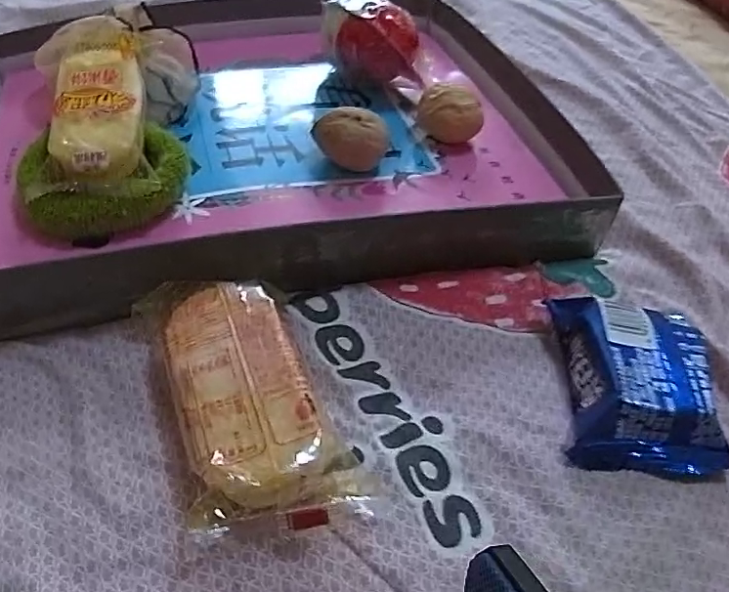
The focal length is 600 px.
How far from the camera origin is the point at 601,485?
18.2 cm

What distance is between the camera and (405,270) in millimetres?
246

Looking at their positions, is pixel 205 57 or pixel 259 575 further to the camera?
pixel 205 57

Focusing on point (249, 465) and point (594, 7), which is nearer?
point (249, 465)

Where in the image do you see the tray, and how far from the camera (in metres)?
(263,241), 0.211 metres

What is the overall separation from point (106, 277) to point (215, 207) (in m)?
0.071

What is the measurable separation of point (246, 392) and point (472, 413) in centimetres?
7.9

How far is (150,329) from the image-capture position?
0.208 m

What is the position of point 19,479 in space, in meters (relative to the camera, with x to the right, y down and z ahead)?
(-0.107, 0.056, 0.160)

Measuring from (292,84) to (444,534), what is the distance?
10.33 inches

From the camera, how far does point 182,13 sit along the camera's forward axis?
13.83 inches

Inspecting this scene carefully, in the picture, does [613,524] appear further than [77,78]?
No

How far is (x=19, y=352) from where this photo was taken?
196 mm

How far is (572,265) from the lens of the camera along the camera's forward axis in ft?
0.876

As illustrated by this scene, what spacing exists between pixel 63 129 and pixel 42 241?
0.165ft

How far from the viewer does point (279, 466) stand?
15.2 cm

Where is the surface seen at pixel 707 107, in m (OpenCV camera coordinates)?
(0.286, -0.157, 0.418)

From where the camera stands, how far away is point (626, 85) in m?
0.407
